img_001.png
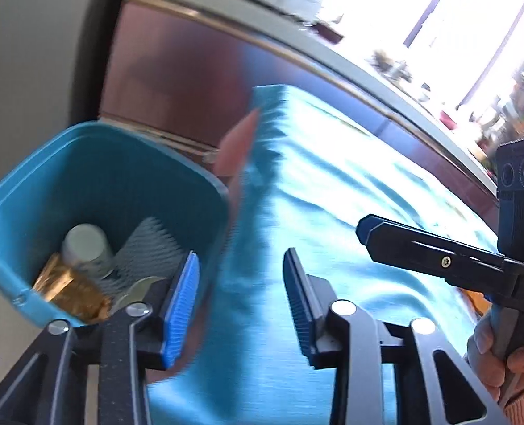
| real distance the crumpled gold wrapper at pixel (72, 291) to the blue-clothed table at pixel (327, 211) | 302 millimetres |
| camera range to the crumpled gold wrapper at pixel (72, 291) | 267 millimetres |
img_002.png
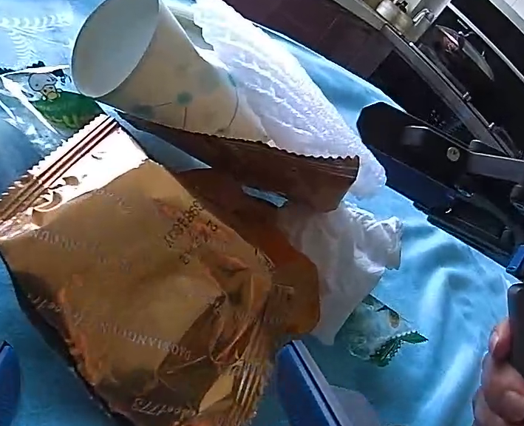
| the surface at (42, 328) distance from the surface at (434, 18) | 2084 millimetres |
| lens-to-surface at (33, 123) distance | 151 millimetres |
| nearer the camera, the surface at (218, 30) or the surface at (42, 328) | The surface at (42, 328) |
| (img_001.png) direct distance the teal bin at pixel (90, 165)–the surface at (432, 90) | 1687 millimetres |
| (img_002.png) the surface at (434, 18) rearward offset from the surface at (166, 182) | 1666 millimetres |
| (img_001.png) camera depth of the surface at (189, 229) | 289 millimetres |
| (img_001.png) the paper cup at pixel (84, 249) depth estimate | 278 millimetres |
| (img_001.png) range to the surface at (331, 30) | 678 millimetres |
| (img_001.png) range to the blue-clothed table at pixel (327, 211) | 234 millimetres |
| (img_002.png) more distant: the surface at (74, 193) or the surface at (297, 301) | The surface at (297, 301) |
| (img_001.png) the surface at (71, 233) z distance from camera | 276 millimetres |
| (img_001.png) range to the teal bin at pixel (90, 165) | 250 millimetres |
